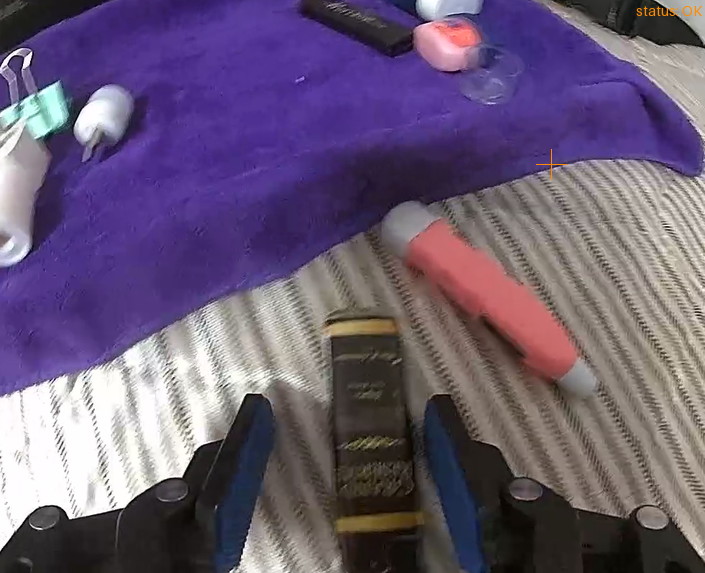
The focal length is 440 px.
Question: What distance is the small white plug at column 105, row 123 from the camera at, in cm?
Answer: The camera is 16.3 centimetres from the small white plug at column 105, row 123.

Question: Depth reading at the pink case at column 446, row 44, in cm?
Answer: The camera is 18.6 centimetres from the pink case at column 446, row 44.

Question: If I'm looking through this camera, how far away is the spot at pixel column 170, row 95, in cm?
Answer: I'd say 19.3 centimetres.

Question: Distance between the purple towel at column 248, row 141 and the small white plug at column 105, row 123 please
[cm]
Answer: Best guess: 6.7 centimetres.

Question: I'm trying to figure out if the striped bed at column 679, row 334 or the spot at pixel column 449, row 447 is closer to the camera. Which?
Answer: The spot at pixel column 449, row 447 is nearer the lens.

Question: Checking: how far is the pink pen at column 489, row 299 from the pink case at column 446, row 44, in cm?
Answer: Estimated: 13.3 centimetres.

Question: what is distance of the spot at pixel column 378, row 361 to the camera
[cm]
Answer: Roughly 12.3 centimetres.

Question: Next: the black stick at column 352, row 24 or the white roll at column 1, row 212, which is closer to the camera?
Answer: Looks like the white roll.

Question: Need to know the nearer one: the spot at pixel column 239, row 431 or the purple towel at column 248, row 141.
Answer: The spot at pixel column 239, row 431 is nearer.

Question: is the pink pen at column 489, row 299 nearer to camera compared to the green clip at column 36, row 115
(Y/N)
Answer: Y.

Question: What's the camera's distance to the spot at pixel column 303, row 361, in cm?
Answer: It's roughly 13.3 centimetres from the lens.

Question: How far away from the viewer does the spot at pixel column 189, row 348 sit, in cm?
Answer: Looks like 13.5 centimetres.

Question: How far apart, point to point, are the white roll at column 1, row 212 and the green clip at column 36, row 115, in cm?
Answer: Close to 8.3 centimetres.

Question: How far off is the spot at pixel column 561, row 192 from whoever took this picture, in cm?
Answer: Close to 16.6 centimetres.

